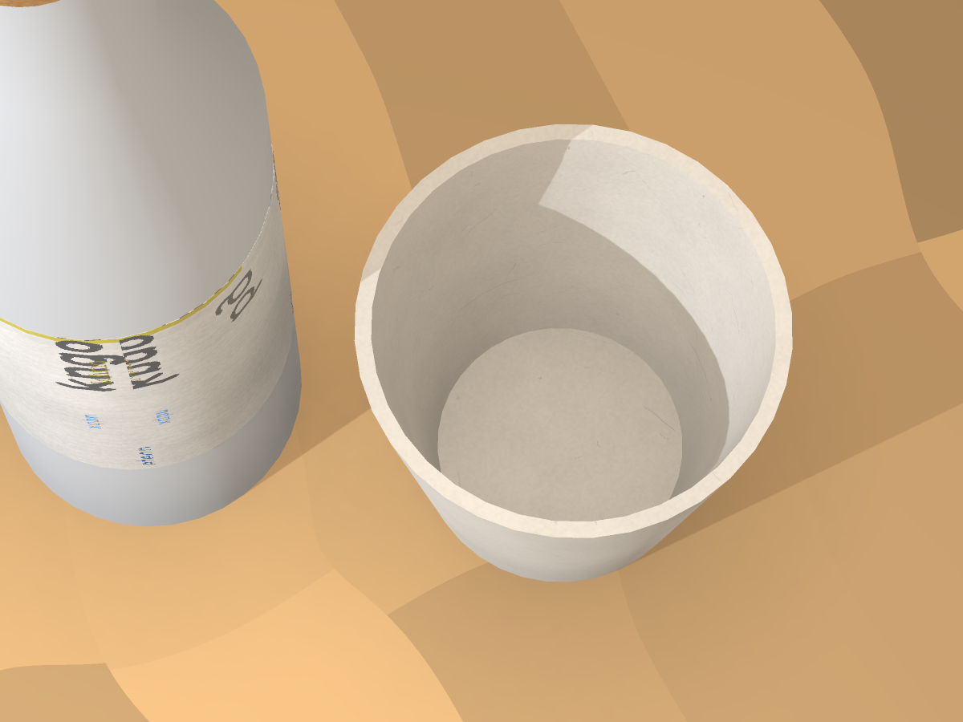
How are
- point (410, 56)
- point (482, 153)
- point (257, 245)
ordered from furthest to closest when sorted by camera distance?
point (410, 56), point (482, 153), point (257, 245)

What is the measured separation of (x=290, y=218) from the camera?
2.201 feet

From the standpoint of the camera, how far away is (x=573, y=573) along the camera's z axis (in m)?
0.630

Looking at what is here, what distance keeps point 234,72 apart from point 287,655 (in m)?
0.161

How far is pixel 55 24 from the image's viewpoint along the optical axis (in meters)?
0.459

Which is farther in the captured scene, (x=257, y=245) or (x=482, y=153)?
(x=482, y=153)

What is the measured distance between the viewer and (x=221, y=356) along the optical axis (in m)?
0.572

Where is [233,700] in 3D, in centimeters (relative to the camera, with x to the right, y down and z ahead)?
(-4.9, 6.7, 63.9)

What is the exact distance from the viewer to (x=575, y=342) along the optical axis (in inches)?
25.93

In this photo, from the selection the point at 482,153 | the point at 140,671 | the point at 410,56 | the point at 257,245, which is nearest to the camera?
the point at 257,245

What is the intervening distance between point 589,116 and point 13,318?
0.583 feet

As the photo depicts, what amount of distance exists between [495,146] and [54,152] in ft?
0.403

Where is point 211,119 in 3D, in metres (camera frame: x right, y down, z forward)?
(-0.042, -0.038, 0.509)

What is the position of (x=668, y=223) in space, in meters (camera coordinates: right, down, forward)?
(0.035, -0.026, 0.611)

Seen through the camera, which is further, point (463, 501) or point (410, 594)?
point (410, 594)

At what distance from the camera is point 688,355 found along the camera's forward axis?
638 mm

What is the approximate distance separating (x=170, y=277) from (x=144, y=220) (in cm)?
1.7

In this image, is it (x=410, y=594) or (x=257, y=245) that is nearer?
(x=257, y=245)

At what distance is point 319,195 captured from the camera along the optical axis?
0.673m

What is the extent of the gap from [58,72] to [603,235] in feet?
0.574

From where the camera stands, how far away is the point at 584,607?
0.645 meters

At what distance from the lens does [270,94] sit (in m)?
0.680

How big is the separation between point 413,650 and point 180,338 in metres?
0.116
